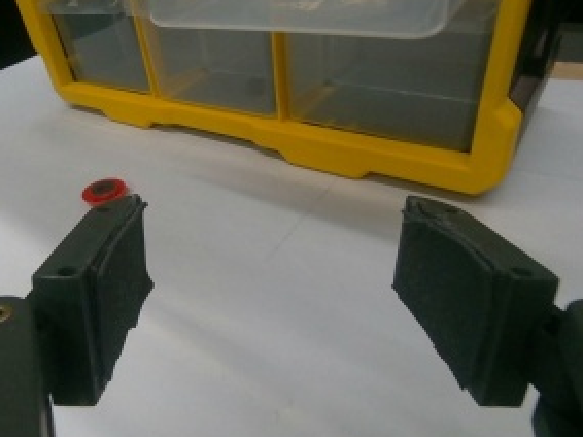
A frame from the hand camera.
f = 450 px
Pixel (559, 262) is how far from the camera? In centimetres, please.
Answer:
Approximately 22.1 cm
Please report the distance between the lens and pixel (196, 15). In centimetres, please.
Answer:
Approximately 16.6 cm
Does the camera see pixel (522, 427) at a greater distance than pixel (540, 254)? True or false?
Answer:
False
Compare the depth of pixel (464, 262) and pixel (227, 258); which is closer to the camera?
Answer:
Pixel (464, 262)
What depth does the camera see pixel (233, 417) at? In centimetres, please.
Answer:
Approximately 16.7 cm
